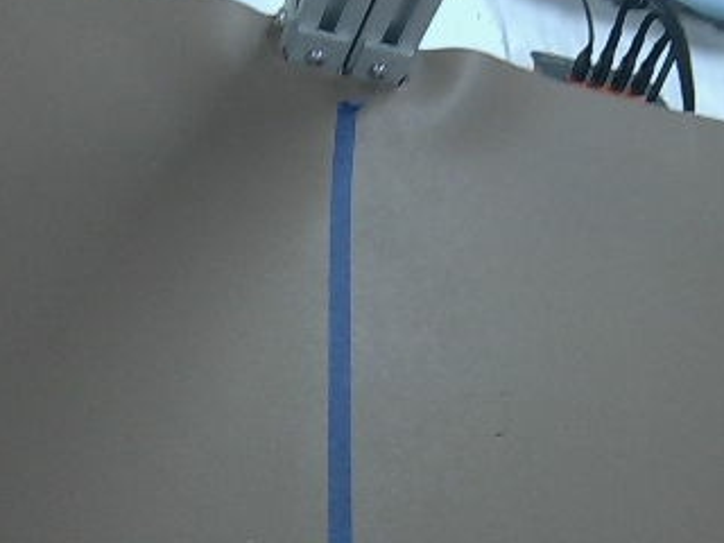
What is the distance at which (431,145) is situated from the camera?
536mm

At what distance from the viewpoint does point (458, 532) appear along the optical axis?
1.426 ft

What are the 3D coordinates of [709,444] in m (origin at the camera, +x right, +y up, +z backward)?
(0.167, -0.083, -0.498)

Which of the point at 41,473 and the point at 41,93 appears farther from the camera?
the point at 41,93

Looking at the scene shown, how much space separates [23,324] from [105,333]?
1.26 inches

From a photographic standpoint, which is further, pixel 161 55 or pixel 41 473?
pixel 161 55

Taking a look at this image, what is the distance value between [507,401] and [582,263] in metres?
0.09

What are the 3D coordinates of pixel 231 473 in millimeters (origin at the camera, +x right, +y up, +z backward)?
(-52, -81, -418)

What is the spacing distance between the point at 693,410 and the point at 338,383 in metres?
0.18

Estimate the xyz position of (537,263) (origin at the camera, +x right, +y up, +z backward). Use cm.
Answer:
(8.7, 0.4, -52.0)

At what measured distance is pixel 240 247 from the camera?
0.47 meters

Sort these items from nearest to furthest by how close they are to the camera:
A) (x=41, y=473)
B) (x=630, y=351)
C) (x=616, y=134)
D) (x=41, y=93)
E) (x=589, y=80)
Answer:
(x=41, y=473) → (x=41, y=93) → (x=630, y=351) → (x=616, y=134) → (x=589, y=80)

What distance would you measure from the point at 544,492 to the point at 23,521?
0.22 meters

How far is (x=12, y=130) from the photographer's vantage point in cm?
46.5

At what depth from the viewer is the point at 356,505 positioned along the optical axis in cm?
42.7

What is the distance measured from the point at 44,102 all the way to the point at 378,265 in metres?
0.17

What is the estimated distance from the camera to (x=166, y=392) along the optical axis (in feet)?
1.40

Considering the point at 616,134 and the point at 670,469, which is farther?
the point at 616,134

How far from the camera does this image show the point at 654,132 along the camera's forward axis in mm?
592

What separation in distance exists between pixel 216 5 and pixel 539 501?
287 millimetres

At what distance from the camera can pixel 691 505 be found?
18.82 inches

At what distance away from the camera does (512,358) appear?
1.598 ft

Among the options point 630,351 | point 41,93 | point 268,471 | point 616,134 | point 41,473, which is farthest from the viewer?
point 616,134
